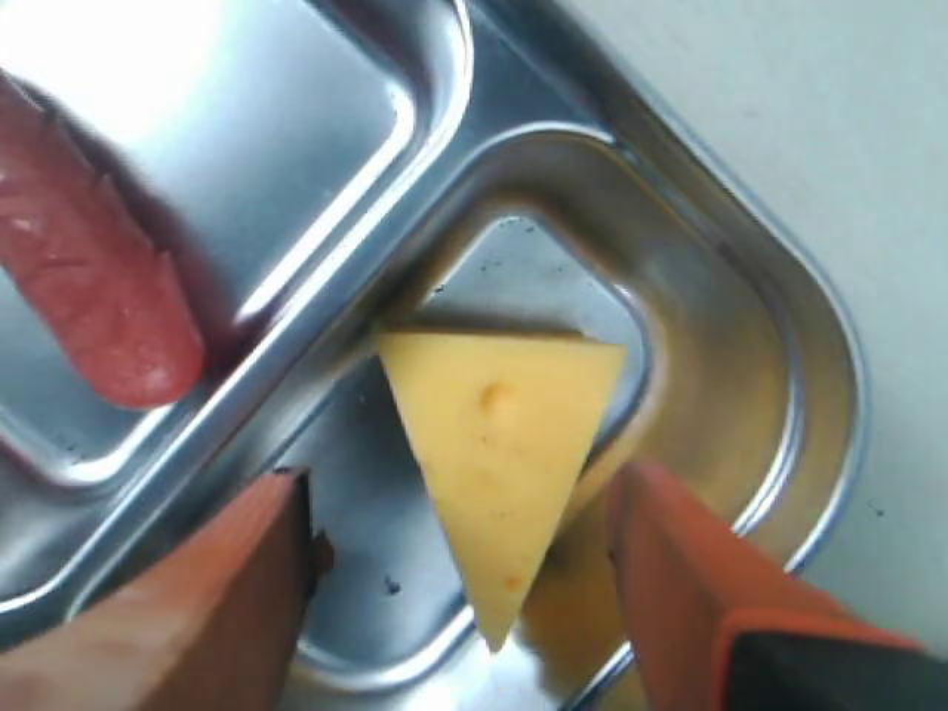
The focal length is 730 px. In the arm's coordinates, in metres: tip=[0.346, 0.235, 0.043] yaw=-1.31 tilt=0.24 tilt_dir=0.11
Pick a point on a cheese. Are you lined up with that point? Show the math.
Cheese: at (502, 446)
Where the gripper would land: (460, 459)
Gap right in the image ≈ 0.009 m
Gap up in the image ≈ 0.003 m
Image right, in the arm's axes = (cos(yaw), sin(yaw)) = (cos(-1.31), sin(-1.31)) = (0.258, -0.966)
Image up, in the arm's axes = (-sin(yaw), cos(yaw)) = (0.966, 0.258)
Move = gap right * image right + gap up * image up = 0.009 * (0.258, -0.966) + 0.003 * (0.966, 0.258) = (0.005, -0.008) m
Target = tip + move = (0.346, 0.235) + (0.005, -0.008) = (0.351, 0.227) m
Length of the move = sqrt(0.005^2 + (-0.008)^2) = 0.009 m
Lined up (within 0.02 m)? 0.009 < 0.02, so yes
